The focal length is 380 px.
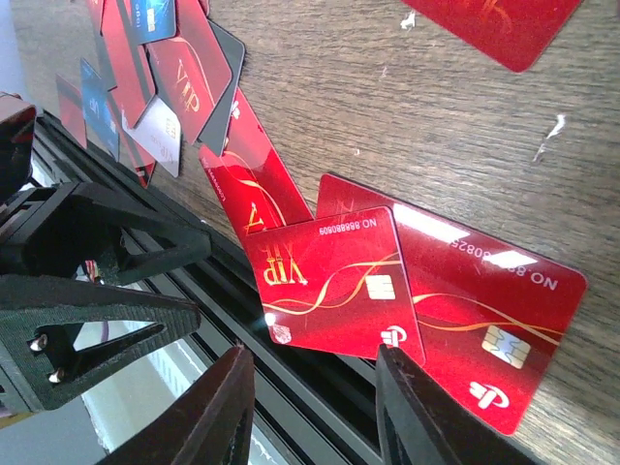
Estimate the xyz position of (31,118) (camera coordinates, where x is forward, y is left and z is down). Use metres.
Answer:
(0.167, 0.123, -0.051)

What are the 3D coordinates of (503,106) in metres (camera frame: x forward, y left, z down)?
(0.090, -0.047, -0.030)

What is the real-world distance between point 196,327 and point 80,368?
5.4 cm

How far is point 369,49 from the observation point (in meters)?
0.113

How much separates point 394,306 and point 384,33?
84mm

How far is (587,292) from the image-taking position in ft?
0.279

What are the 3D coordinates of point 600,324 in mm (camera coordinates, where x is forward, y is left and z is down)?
(85, -66, 21)

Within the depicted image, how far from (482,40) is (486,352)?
0.082 m

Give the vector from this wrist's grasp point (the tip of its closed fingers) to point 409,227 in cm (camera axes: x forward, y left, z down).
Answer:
(2.1, -2.9, -3.6)

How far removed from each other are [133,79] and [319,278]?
188 millimetres

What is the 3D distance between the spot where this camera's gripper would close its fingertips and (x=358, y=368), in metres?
0.082

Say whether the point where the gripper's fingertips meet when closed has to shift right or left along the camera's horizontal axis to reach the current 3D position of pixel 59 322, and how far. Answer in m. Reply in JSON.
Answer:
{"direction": "left", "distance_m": 0.101}

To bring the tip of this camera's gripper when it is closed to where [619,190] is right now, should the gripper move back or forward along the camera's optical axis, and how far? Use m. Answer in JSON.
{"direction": "back", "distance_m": 0.018}

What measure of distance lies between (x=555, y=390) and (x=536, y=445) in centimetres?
1.9

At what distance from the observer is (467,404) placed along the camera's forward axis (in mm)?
114

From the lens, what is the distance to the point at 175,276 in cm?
26.7

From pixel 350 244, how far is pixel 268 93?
6.9 centimetres

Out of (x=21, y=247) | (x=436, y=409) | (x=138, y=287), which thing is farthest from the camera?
(x=138, y=287)

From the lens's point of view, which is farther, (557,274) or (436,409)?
(557,274)

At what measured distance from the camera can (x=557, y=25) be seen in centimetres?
7.8

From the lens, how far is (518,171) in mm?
90

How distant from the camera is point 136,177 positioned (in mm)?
280

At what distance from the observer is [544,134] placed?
85 millimetres

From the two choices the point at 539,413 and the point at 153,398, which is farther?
the point at 153,398

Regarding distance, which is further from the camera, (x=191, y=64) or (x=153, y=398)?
(x=153, y=398)

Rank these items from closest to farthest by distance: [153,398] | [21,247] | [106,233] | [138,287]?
[21,247], [106,233], [138,287], [153,398]

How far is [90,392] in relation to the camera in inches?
25.92
